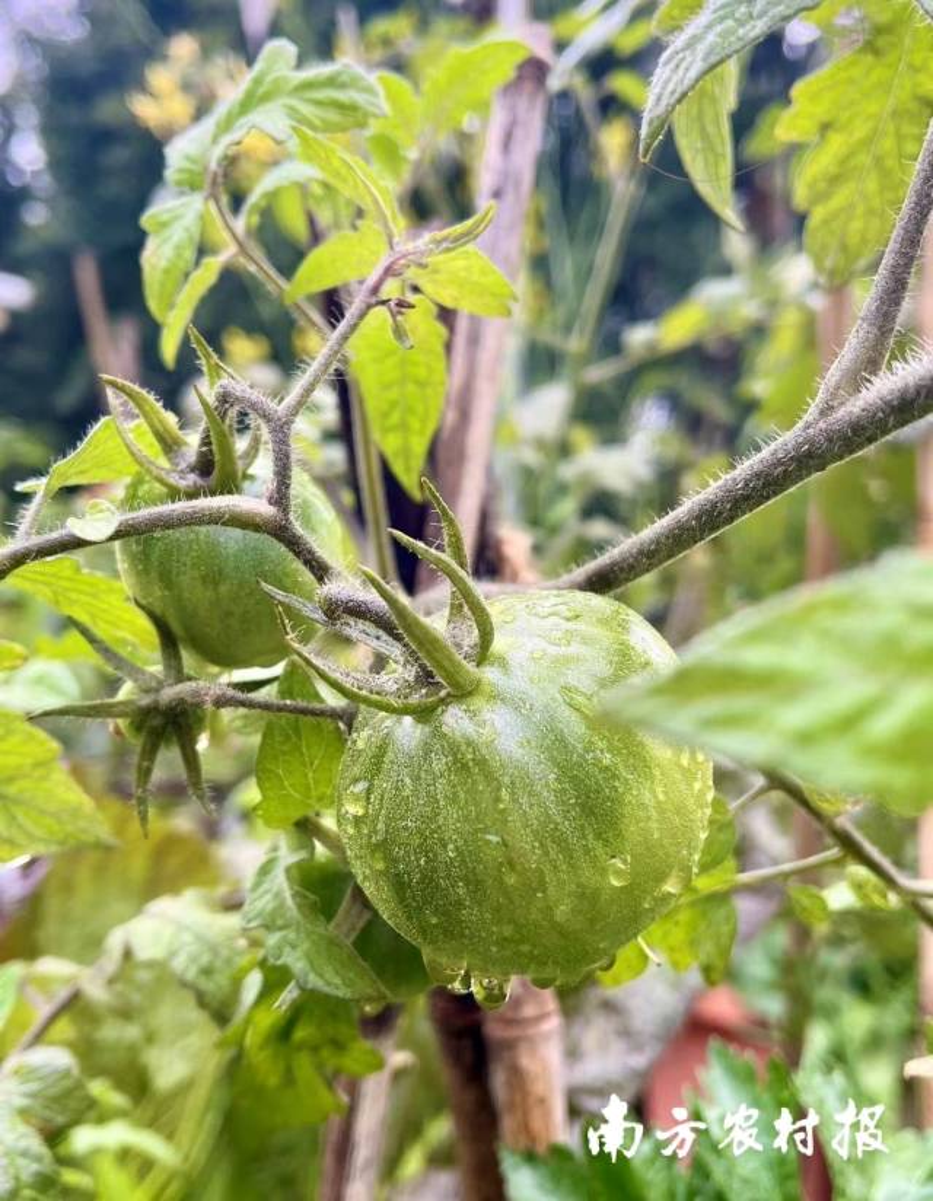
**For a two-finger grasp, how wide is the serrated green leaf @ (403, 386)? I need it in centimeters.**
roughly 1.9 cm

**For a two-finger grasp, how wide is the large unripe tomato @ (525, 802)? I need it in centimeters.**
roughly 6.2 cm

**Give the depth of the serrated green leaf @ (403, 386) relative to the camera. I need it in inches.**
Around 13.1 in.

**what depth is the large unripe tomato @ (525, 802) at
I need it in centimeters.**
Depth: 22.7 cm.

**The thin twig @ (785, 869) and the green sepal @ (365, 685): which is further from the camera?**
The thin twig is more distant.

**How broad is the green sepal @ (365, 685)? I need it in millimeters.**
5 mm wide.

